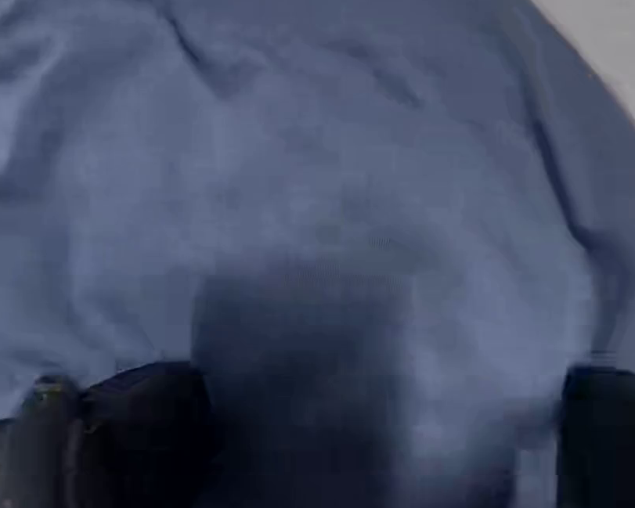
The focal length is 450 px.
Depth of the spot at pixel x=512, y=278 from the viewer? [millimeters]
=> 96 mm
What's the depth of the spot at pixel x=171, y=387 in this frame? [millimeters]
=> 96 mm
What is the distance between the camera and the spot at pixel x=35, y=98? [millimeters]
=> 106 mm
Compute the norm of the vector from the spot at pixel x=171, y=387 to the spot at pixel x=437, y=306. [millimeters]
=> 63 mm
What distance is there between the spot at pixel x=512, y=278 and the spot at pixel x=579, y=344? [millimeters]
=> 25 mm
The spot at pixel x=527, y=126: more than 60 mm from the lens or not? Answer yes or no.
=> yes
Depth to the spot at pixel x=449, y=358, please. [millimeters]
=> 97 mm
